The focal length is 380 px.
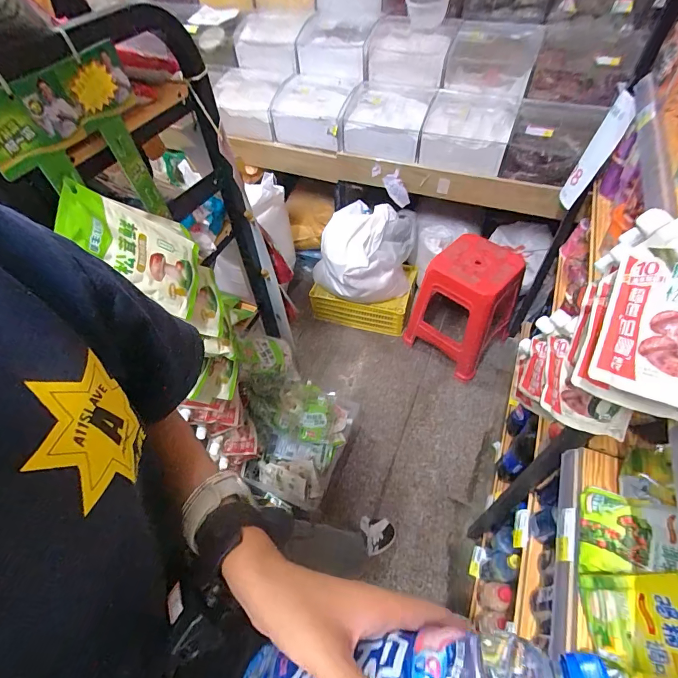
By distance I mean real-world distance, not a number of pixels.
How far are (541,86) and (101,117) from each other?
1.248m

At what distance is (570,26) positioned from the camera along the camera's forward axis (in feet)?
4.173

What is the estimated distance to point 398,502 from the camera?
1.300 m

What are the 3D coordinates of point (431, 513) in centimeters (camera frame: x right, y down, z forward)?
(30.6, 57.5, 126.6)

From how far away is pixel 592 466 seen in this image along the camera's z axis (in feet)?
2.070

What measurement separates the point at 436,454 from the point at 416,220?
916 millimetres

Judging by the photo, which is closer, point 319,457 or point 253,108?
point 319,457

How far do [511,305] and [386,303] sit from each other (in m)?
0.465

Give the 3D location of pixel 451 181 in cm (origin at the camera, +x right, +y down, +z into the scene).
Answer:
(38.4, -53.9, 131.1)

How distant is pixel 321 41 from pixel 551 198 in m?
1.029

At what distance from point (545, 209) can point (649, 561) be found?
1045mm

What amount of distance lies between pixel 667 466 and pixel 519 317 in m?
1.067

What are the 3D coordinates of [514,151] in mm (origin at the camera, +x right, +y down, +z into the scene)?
(539, -576, 1177)

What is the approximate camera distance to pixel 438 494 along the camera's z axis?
4.243ft

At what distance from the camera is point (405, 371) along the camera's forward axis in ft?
5.108

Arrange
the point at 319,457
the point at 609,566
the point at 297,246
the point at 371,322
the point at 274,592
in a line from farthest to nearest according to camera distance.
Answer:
1. the point at 297,246
2. the point at 371,322
3. the point at 319,457
4. the point at 609,566
5. the point at 274,592

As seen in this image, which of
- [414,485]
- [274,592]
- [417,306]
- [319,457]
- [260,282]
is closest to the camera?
[274,592]

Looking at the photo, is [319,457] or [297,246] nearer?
[319,457]

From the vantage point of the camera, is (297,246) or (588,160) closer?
(588,160)

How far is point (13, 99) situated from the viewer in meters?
0.404

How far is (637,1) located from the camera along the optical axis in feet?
3.749

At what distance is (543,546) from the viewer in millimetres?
754

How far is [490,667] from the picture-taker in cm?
20.3
